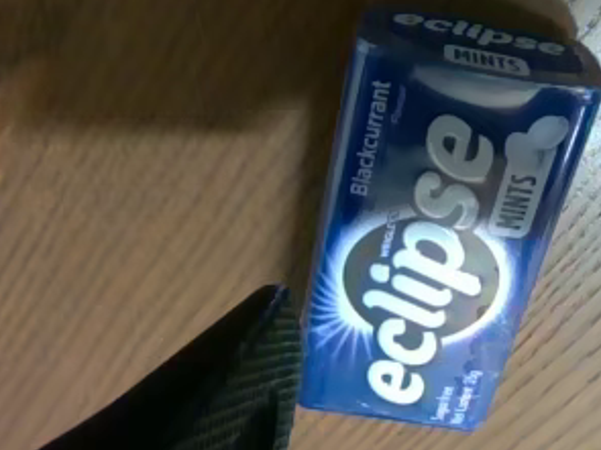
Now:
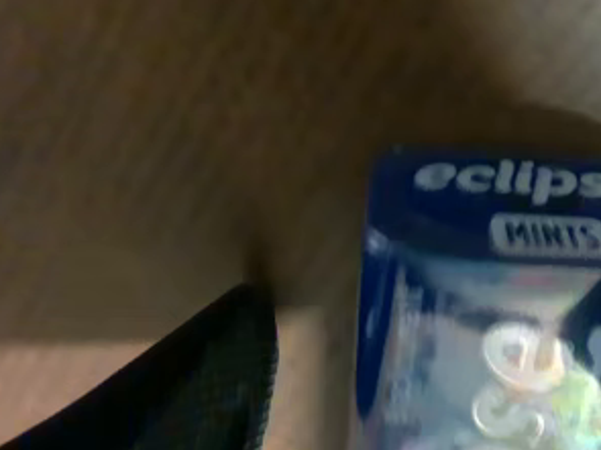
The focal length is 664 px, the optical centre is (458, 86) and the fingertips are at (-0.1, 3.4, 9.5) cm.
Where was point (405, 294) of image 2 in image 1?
[378, 87]
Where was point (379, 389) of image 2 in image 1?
[350, 162]
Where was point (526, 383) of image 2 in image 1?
[457, 172]
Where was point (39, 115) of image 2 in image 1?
out of view
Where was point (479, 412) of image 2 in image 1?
[420, 193]
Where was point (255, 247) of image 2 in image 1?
[261, 79]
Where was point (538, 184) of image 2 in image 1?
[484, 35]
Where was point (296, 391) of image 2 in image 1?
[274, 196]
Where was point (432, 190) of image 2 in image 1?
[406, 24]
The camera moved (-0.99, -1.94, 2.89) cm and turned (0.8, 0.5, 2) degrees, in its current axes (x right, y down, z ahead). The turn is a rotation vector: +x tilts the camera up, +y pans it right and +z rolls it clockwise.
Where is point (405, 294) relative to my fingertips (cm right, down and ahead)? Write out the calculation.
In image 1: (378, 87)
Lens distortion: small
Without the rotation = (378, 87) rotated by (-0.8, -0.5, -2) degrees = (372, 99)
Parallax in y = 99 − 294 = -195 px
Pixels from centre = 99 − 86 = 13 px
Depth = (focal length × move down − pixels from centre × move ahead) / parallax = (664 × (-1.94) − 13 × 2.89) / (-195) = (-1288.16 − 37.57) / (-195) = -1325.73 / (-195) = 6.8 cm
Right of the camera = (x − centre x) × depth / focal length = (405 − 458) × 6.8 / 664 = -0.5 cm
Down from the camera = (y − centre y) × depth / focal length = (294 − 86) × 6.8 / 664 = 2.1 cm
Offset = (right, down, depth) − fingertips = (-0.5, 2.1, 6.8) − (-0.1, 3.4, 9.5) = (-0.4, -1.3, -2.7) cm
Between the fingers? no
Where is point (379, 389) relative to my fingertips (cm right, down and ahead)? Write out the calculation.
In image 1: (350, 162)
Lens distortion: small
Without the rotation = (350, 162) rotated by (-0.8, -0.5, -2) degrees = (347, 175)
Parallax in y = 175 − 389 = -214 px
Pixels from centre = 175 − 86 = 89 px
Depth = (focal length × move down − pixels from centre × move ahead) / parallax = (664 × (-1.94) − 89 × 2.89) / (-214) = (-1288.16 − 257.21) / (-214) = -1545.37 / (-214) = 7.2 cm
Right of the camera = (x − centre x) × depth / focal length = (379 − 458) × 7.2 / 664 = -0.9 cm
Down from the camera = (y − centre y) × depth / focal length = (389 − 86) × 7.2 / 664 = 3.3 cm
Offset = (right, down, depth) − fingertips = (-0.9, 3.3, 7.2) − (-0.1, 3.4, 9.5) = (-0.8, -0.1, -2.3) cm
Between the fingers? maybe
